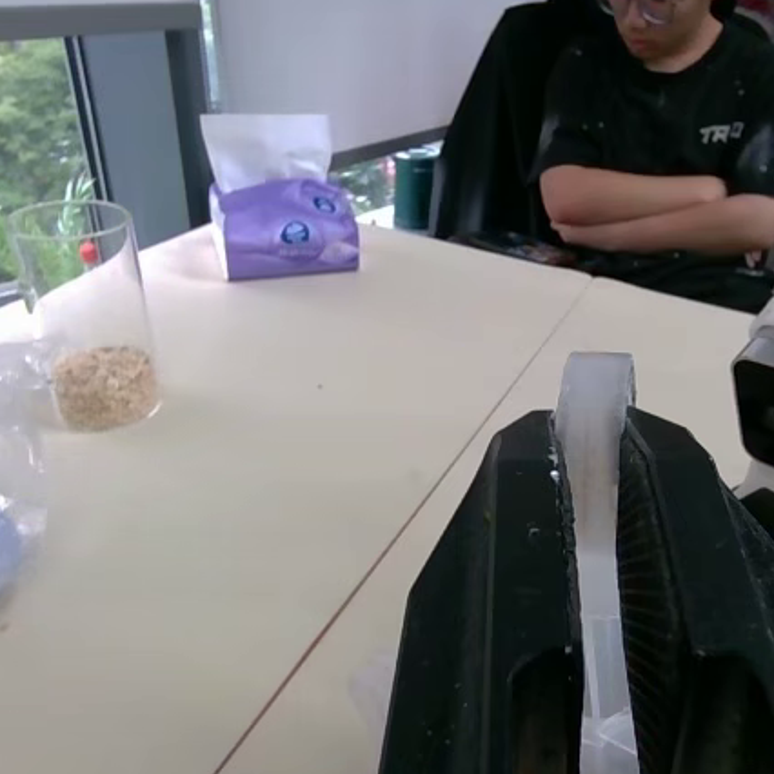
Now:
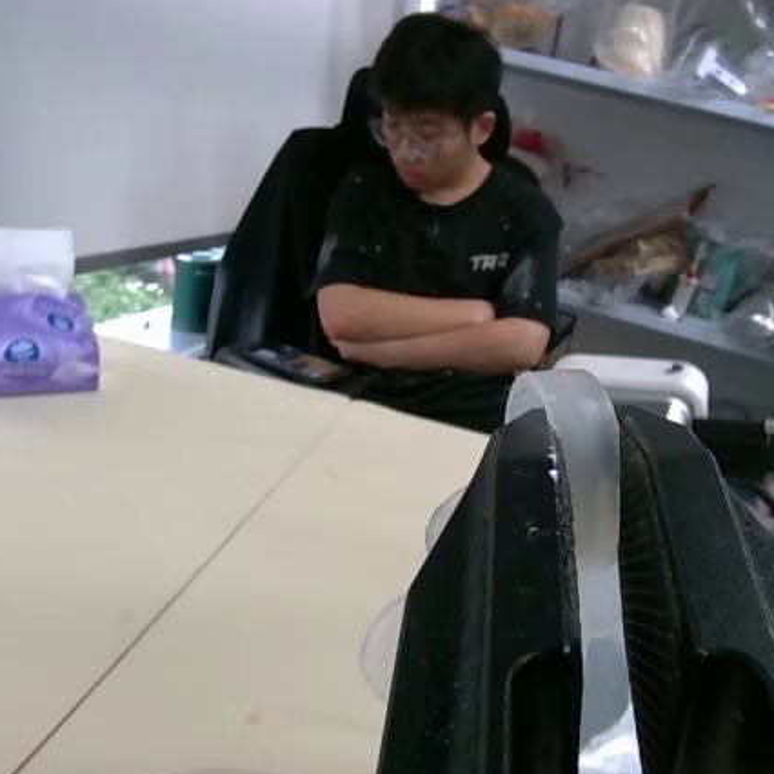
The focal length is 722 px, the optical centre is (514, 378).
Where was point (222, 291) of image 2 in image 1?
[441, 184]
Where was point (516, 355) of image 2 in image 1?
[751, 234]
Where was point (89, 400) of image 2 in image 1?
[353, 280]
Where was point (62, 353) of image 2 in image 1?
[328, 234]
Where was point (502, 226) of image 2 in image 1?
[736, 91]
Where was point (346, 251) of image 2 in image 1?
[568, 130]
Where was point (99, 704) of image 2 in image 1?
[410, 548]
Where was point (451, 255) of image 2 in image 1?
[679, 128]
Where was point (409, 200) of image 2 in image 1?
[634, 71]
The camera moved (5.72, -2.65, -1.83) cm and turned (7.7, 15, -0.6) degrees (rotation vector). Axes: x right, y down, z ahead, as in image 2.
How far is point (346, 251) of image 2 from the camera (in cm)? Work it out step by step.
Match in image 1: (568, 130)
Lens distortion: small
Corrected for the turn = (568, 130) rotated by (-7.7, -15, 0.6) degrees = (381, 232)
Shift in x = 381 - 346 = 35 px
Pixels from centre = 381 - 514 = -133 px
Depth = (focal length * move right - pixels from centre * move ahead) / shift = (722 * 5.72 - (-133) * (-1.83)) / 35 = (4129.84 - 243.39) / 35 = 3886.45 / 35 = 111.0 cm
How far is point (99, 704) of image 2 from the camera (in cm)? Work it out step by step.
Match in image 1: (410, 548)
Lens distortion: too large to triangulate
Depth: about 35.3 cm
